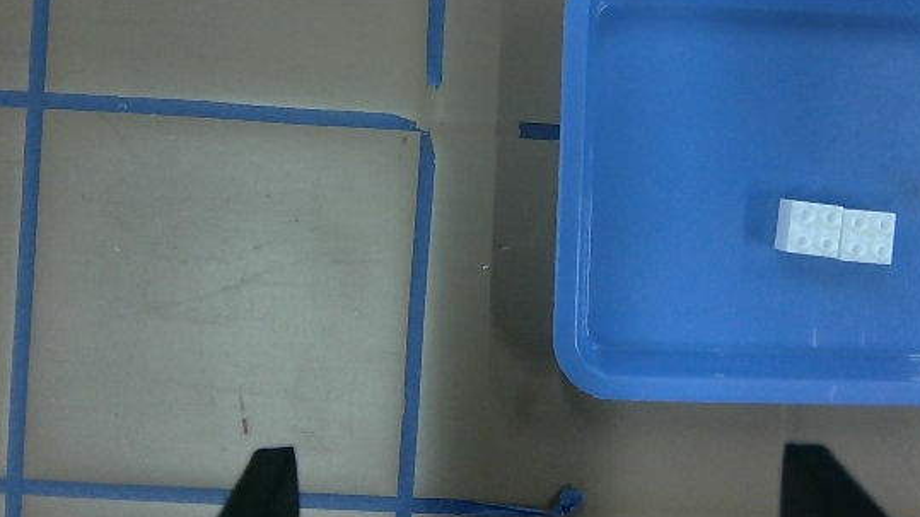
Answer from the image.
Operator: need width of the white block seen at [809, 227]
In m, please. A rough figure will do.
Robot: 0.04
